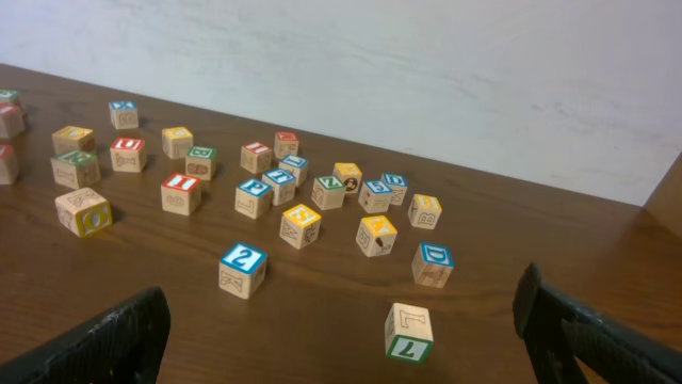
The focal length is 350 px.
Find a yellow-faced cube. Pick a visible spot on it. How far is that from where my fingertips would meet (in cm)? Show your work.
Where the fingertips would meet: at (336, 317), depth ~ 9.5 cm
Yellow-faced cube: at (302, 220), depth ~ 34.9 cm
Forward = object depth - fingertip depth = 34.9 - 9.5 = 25.4 cm
Right of the fingertips ~ -3.6 cm
Down from the fingertips ~ -0.5 cm
Straight-line distance = sqrt(forward**2 + right**2 + down**2) = sqrt(25.4**2 + (-3.6)**2 + (-0.5)**2) = 25.7 cm
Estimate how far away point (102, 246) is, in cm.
30.8
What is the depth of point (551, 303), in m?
0.081
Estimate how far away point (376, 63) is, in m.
0.548
